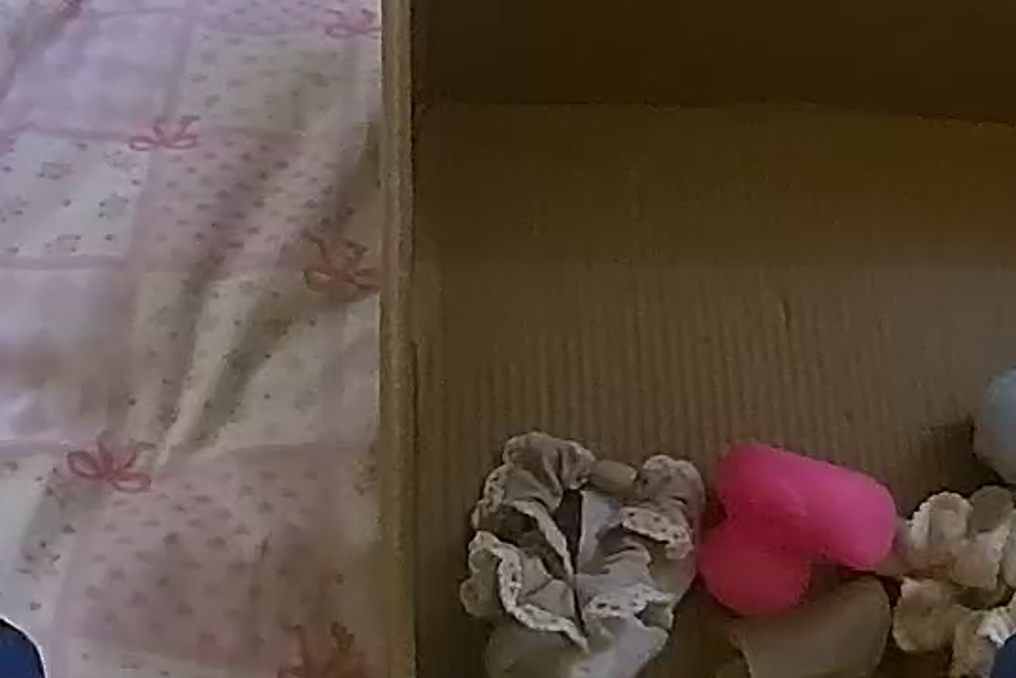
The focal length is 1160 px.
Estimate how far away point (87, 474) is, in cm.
30.4
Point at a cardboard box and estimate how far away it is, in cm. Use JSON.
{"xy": [733, 150], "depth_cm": 34.7}
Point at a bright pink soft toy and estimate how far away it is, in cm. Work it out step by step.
Position in the image: (786, 516)
Endpoints: (712, 522), (889, 554)
Size in the image = sqrt((889 - 712)^2 + (554 - 522)^2) = 180 px
Actual size: about 4.5 cm
Distance = focal length * actual size / size in the image = 1160 * 4.5 / 180 = 29.0 cm
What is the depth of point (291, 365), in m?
0.335
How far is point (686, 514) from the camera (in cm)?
28.7
